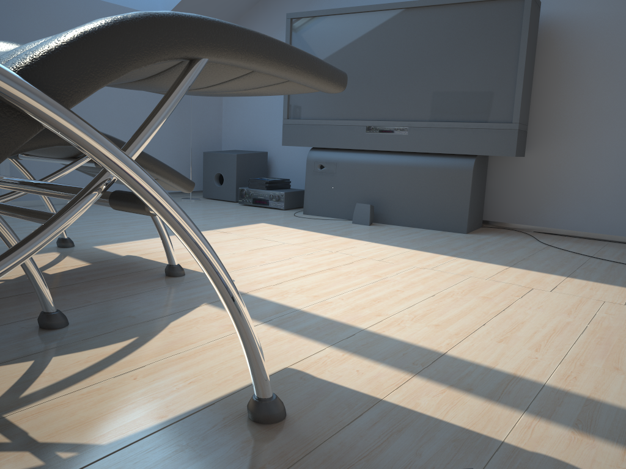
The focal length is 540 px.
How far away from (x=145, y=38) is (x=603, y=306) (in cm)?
178

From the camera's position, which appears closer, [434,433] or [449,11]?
[434,433]

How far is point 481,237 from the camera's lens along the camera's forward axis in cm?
331

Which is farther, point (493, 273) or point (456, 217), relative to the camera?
point (456, 217)

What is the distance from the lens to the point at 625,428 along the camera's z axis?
105 cm

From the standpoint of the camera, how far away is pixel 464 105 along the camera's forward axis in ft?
11.1

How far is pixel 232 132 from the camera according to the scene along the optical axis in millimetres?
5121

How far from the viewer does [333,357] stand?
1.34 m

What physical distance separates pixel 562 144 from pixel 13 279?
3.16m

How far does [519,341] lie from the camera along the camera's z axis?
1.51 meters

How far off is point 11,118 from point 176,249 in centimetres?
197

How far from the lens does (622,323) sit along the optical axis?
1718 mm

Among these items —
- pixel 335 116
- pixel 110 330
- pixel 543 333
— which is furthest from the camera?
pixel 335 116

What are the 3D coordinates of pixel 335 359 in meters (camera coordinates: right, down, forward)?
(0.05, 0.31, 1.33)

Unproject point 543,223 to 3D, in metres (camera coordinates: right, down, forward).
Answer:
(1.53, -0.07, 3.58)

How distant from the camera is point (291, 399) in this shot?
1111mm

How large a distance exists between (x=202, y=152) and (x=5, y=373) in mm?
4018

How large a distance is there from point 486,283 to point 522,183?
172 centimetres

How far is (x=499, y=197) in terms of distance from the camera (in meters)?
3.73

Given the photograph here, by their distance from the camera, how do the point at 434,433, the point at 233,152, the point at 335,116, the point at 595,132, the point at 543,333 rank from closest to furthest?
the point at 434,433 < the point at 543,333 < the point at 595,132 < the point at 335,116 < the point at 233,152

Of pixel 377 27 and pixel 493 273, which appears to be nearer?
pixel 493 273

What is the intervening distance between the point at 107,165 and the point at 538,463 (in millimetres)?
833

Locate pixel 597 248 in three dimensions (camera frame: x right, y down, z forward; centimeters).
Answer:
(163, 8, 310)
